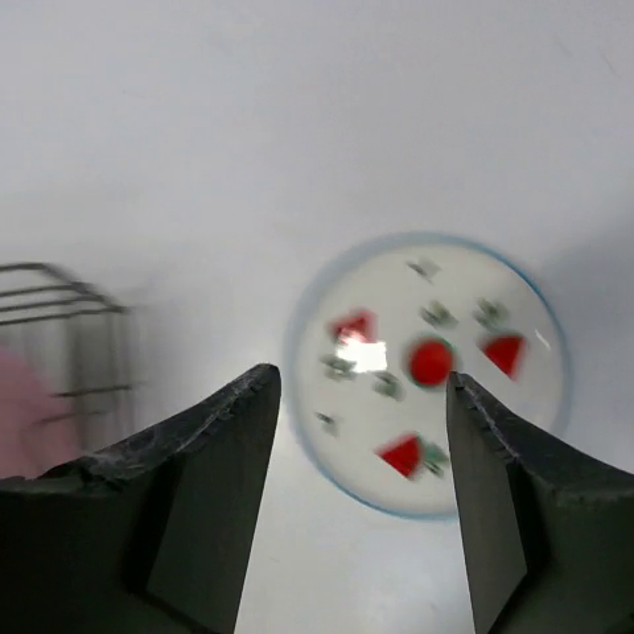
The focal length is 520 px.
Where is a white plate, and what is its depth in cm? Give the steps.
Location: (411, 307)
Endpoints: (310, 456), (526, 278)
Apparent size = √((526 − 310)² + (456 − 278)²) = 280 px
True size ≈ 20.8 cm
Distance from the camera = focal length × true size / apparent size = 520 × 20.8 / 280 = 38.6 cm
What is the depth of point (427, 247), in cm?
38.7
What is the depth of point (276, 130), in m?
0.41
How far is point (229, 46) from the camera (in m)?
0.41
